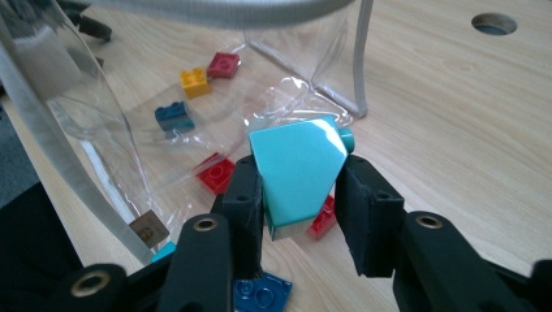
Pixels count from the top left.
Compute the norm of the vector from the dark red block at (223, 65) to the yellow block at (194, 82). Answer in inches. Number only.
1.8

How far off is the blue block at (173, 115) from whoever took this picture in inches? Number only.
11.4

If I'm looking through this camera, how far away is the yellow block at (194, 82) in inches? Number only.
12.9

